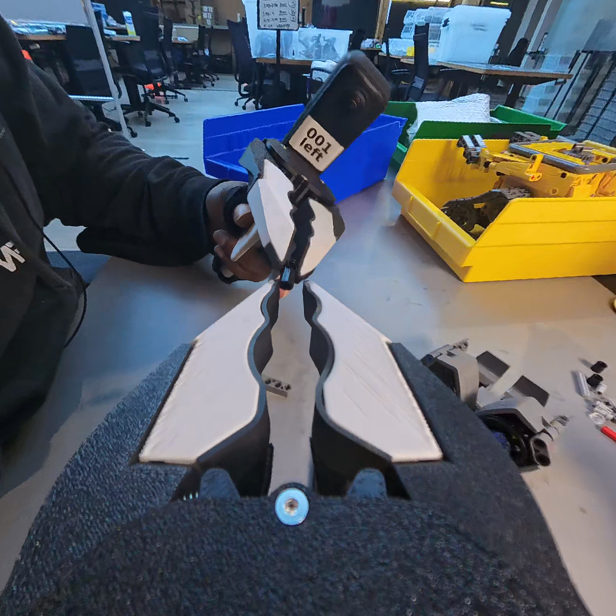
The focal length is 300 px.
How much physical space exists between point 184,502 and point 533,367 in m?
0.301

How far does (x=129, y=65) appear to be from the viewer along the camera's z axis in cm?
330.4

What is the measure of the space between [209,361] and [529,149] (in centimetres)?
42.5

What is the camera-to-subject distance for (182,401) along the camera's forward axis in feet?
0.241

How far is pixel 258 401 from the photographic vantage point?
0.244 ft

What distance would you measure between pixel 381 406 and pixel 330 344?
27 mm

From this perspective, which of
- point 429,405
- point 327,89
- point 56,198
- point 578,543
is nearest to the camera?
point 429,405

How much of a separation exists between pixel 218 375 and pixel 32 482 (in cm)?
18.4

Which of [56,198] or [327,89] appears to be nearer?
[327,89]

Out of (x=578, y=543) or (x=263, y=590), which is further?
(x=578, y=543)

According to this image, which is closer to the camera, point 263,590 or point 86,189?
point 263,590

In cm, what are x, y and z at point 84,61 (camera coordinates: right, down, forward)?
(-201.9, -221.3, 264.1)

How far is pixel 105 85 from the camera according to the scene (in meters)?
2.818

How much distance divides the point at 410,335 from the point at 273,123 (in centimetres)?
49.3

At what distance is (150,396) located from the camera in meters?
0.074

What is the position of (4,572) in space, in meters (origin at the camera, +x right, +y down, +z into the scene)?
(-0.150, 0.130, 0.138)

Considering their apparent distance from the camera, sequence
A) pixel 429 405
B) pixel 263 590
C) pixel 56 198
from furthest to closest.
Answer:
pixel 56 198, pixel 429 405, pixel 263 590

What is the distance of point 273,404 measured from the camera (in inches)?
8.58

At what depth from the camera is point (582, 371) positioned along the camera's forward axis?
0.262m

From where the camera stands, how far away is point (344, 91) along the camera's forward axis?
0.222 meters

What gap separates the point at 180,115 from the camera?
13.498 feet

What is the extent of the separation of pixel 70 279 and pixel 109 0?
216.90 inches

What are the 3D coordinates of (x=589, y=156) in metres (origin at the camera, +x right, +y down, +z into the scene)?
(0.294, -0.158, 0.331)
